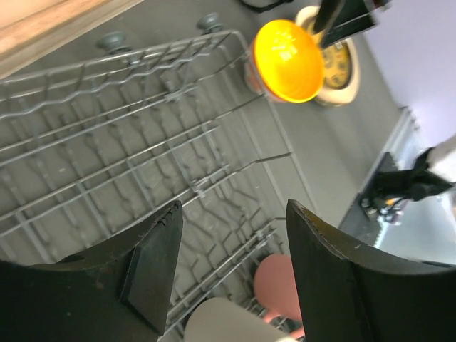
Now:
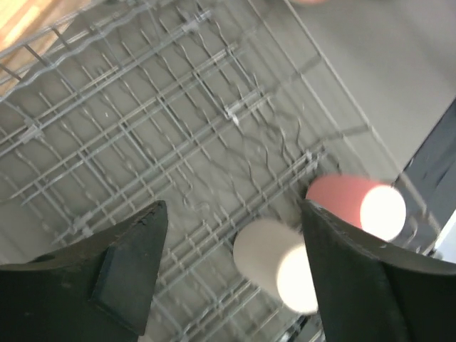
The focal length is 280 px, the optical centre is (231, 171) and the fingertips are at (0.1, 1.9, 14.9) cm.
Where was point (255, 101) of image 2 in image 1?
[218, 177]
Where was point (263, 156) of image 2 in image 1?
[221, 231]
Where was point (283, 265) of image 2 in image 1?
out of view
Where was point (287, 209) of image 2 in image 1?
[237, 287]
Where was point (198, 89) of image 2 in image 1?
[168, 158]
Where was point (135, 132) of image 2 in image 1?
[95, 194]
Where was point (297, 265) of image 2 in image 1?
out of view
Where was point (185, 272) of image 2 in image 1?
out of view
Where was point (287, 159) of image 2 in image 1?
[241, 236]
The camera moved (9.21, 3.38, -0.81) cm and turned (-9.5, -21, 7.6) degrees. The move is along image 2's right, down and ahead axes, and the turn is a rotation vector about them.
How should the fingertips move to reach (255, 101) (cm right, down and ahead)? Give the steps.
In image 1: (218, 177)
Lens distortion: small
Without the rotation = (218, 177) rotated by (9.5, 21, -7.6) degrees = (322, 124)
Disparity in x = 322 − 255 = 67 px
Pixels from centre = 322 − 231 = 91 px
Depth = (focal length × move right − pixels from centre × move ahead) / disparity = (280 × 9.21 − 91 × (-0.81)) / 67 = (2578.8 − (-73.71)) / 67 = 2652.51 / 67 = 39.6 cm
Right of the camera = (x − centre x) × depth / focal length = (255 − 231) × 39.6 / 280 = 3.4 cm
Down from the camera = (y − centre y) × depth / focal length = (101 − 171) × 39.6 / 280 = -9.9 cm
From the fingertips = (right, down, depth) − fingertips = (3.4, -9.9, 39.6) − (0.1, 1.9, 14.9) = (3.3, -11.8, 24.7) cm
Between the fingers? no
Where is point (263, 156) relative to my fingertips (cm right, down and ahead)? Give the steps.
In image 1: (221, 231)
Lens distortion: small
Without the rotation = (221, 231) rotated by (9.5, 21, -7.6) degrees = (332, 179)
Disparity in x = 332 − 263 = 69 px
Pixels from centre = 332 − 231 = 101 px
Depth = (focal length × move right − pixels from centre × move ahead) / disparity = (280 × 9.21 − 101 × (-0.81)) / 69 = (2578.8 − (-81.81)) / 69 = 2660.61 / 69 = 38.6 cm
Right of the camera = (x − centre x) × depth / focal length = (263 − 231) × 38.6 / 280 = 4.4 cm
Down from the camera = (y − centre y) × depth / focal length = (156 − 171) × 38.6 / 280 = -2.1 cm
From the fingertips = (right, down, depth) − fingertips = (4.4, -2.1, 38.6) − (0.1, 1.9, 14.9) = (4.3, -4.0, 23.7) cm
Between the fingers? no
